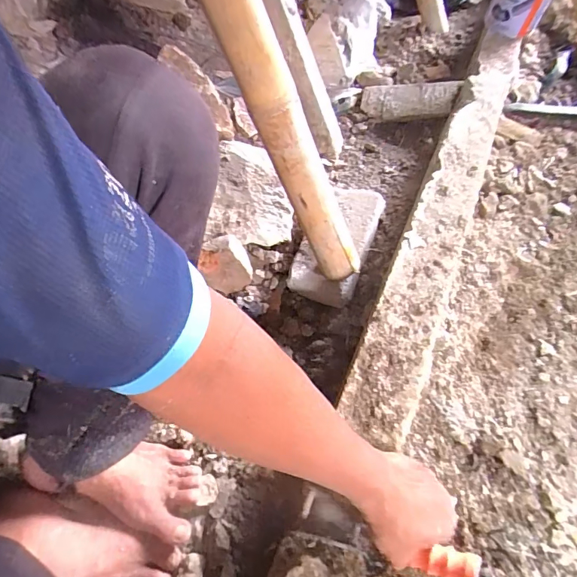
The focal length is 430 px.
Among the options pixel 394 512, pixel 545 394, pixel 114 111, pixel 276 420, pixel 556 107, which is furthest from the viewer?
pixel 556 107

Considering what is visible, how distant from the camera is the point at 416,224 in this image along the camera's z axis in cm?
58.8

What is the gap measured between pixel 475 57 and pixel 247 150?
452mm

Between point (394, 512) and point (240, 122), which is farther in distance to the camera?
point (240, 122)

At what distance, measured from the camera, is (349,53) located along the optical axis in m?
0.782

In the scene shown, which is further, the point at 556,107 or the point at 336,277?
the point at 556,107

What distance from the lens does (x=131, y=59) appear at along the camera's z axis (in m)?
0.279

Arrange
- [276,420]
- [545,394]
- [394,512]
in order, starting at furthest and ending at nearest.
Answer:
[545,394], [394,512], [276,420]

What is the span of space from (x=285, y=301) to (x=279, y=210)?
145mm

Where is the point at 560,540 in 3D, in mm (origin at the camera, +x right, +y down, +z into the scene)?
(314, 292, 497)

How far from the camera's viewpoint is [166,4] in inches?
29.06

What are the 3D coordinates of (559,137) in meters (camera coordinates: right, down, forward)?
(0.469, -0.262, 0.744)

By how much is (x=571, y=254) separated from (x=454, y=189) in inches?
8.75

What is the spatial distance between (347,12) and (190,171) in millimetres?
671

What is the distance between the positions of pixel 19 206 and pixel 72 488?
0.444 metres

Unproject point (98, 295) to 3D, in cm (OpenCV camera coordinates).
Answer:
(-8.6, 0.3, 19.3)

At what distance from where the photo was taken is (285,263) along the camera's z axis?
683 mm

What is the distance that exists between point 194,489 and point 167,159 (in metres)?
0.417

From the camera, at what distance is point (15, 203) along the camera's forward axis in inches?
6.38

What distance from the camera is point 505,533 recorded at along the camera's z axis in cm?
50.0

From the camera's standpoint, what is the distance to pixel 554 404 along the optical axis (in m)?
0.565

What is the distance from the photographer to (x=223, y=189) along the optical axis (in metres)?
0.660

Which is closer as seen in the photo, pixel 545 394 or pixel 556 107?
pixel 545 394
